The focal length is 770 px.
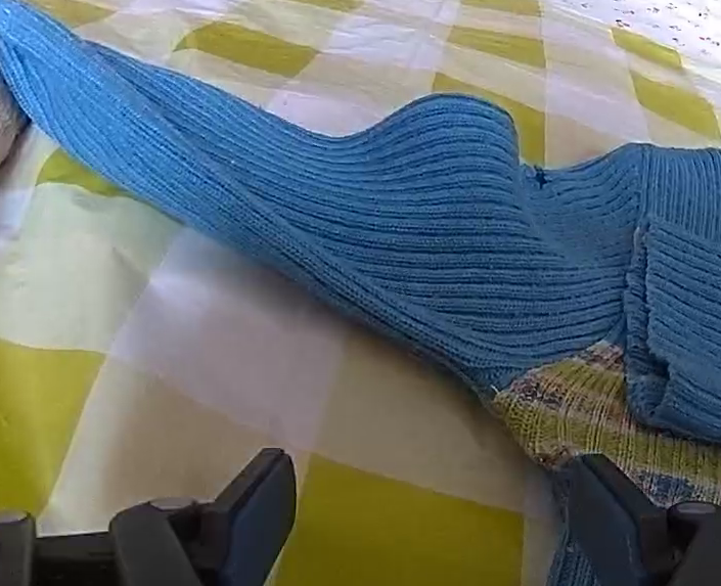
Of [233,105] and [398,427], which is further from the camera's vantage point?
[233,105]

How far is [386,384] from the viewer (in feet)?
0.654

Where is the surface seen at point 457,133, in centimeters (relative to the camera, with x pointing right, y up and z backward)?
(2.9, 4.8, -22.6)

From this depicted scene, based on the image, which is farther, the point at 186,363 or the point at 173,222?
the point at 173,222

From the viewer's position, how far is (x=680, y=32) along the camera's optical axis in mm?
585

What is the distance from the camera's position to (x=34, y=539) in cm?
8.8

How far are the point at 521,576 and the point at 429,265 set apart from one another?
0.090 meters

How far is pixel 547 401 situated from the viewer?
187 mm

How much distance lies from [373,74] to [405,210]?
134mm

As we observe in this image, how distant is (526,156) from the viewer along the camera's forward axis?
0.310m

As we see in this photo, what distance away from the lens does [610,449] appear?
0.185 meters

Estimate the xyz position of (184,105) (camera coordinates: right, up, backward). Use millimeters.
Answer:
(-60, 62, -246)

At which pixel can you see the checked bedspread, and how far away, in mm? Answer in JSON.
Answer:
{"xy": [396, 553], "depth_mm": 168}

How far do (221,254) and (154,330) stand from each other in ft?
0.109

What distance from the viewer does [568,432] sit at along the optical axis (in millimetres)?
183

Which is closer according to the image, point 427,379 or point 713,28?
point 427,379

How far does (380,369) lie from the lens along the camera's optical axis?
202 millimetres

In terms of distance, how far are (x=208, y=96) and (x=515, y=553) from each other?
178 mm
